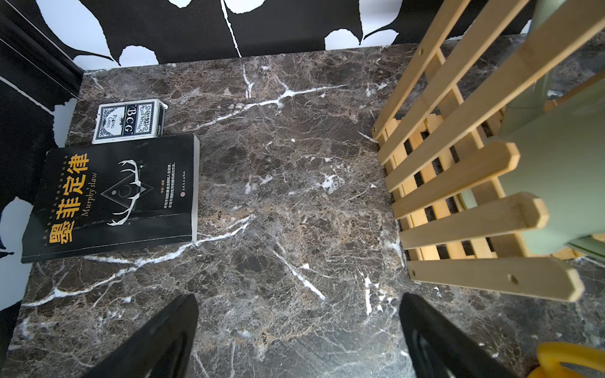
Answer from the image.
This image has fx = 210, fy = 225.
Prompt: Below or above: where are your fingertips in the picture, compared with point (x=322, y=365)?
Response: Above.

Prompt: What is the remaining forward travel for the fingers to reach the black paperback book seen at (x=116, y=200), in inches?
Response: 7.1 in.

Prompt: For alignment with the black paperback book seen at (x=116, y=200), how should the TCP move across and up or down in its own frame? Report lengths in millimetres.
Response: 241 mm left; 59 mm down.

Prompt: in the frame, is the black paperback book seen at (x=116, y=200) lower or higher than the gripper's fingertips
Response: Higher.

